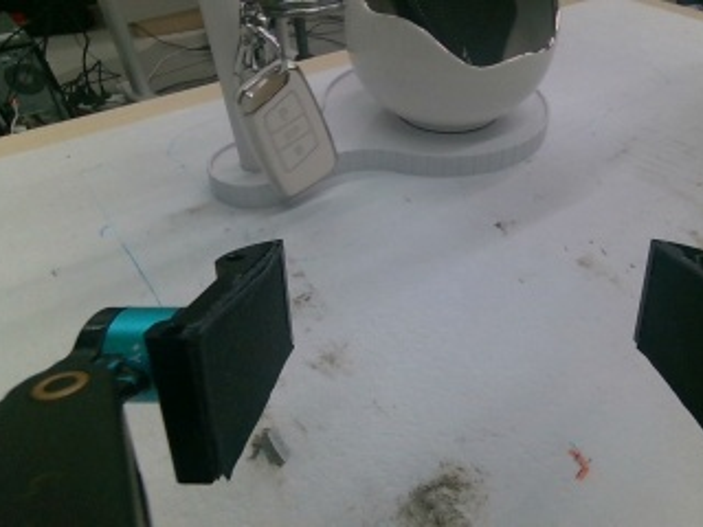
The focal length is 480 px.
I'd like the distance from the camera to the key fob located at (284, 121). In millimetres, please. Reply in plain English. In this image, the depth of the key fob located at (284, 121) is roughly 247 mm.
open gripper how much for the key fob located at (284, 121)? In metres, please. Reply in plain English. A grasp on the key fob located at (284, 121) requires a jaw opening of about 0.04 m.
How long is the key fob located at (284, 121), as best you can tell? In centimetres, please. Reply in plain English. The true length of the key fob located at (284, 121), not its pixel size, is 7 cm.
